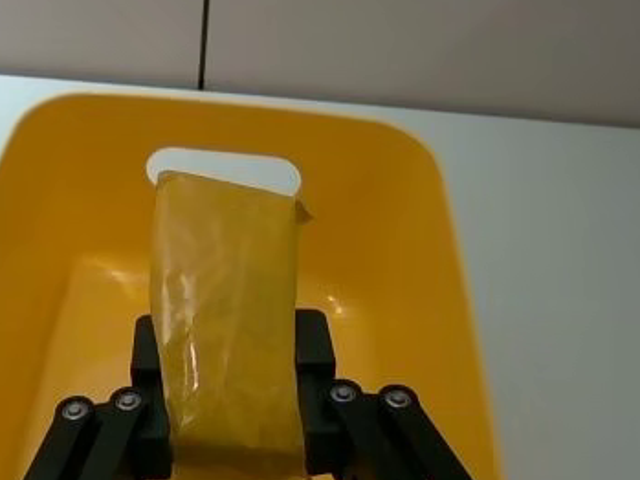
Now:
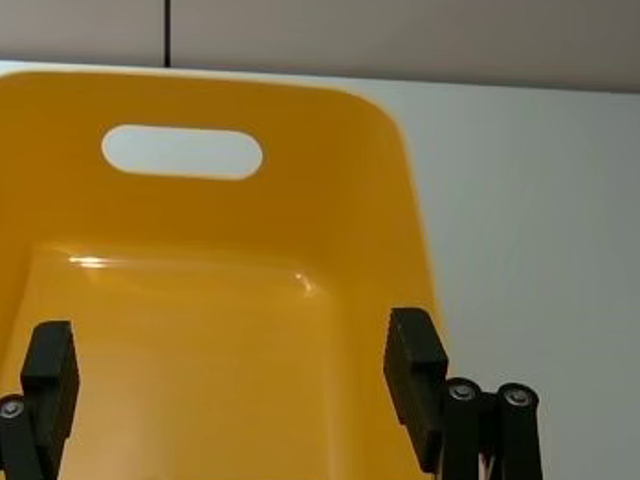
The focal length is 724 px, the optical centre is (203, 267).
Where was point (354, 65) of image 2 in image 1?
[385, 92]
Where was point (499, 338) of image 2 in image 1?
[526, 363]
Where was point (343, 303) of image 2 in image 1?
[374, 325]
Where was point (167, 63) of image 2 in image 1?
[202, 84]
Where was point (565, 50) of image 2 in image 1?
[592, 84]
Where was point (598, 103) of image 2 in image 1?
[622, 136]
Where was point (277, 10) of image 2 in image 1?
[312, 37]
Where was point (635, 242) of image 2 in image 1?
out of view
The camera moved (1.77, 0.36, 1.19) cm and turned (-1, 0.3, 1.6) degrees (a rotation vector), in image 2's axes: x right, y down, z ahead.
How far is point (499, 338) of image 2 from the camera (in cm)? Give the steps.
Same point in image 1: (526, 363)
Lens distortion: small
With the camera's turn undone = (526, 363) rotated by (1, -0.3, -1.6) degrees = (523, 341)
Parallax in x = 523 - 499 = 24 px
Pixels from centre = 523 - 203 = 320 px
Depth = (focal length × move right - pixels from centre × move ahead) / parallax = (724 × 1.77 - 320 × 1.19) / 24 = (1281.48 - 380.8) / 24 = 900.68 / 24 = 37.5 cm
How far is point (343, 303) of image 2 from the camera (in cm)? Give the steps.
Same point in image 1: (374, 325)
Lens distortion: small
With the camera's turn undone = (374, 325) rotated by (1, -0.3, -1.6) degrees = (371, 308)
Parallax in x = 371 - 343 = 28 px
Pixels from centre = 371 - 203 = 168 px
Depth = (focal length × move right - pixels from centre × move ahead) / parallax = (724 × 1.77 - 168 × 1.19) / 28 = (1281.48 - 199.92) / 28 = 1081.56 / 28 = 38.6 cm
